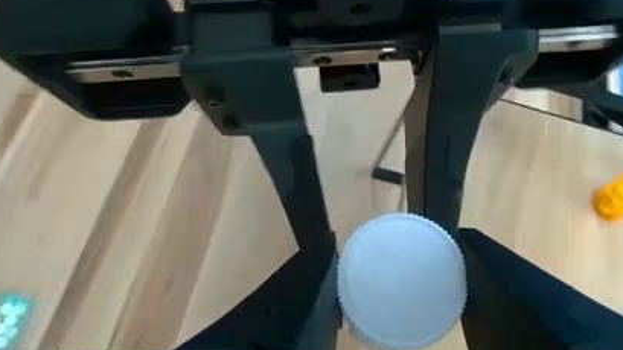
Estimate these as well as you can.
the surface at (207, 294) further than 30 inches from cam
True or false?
false

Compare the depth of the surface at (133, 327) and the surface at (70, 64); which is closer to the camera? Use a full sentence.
Looking at the surface at (133, 327) and the surface at (70, 64), what sits nearer the lens is the surface at (70, 64).

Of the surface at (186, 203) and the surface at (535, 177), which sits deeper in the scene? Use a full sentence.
Of the surface at (186, 203) and the surface at (535, 177), the one farther from the camera is the surface at (186, 203).

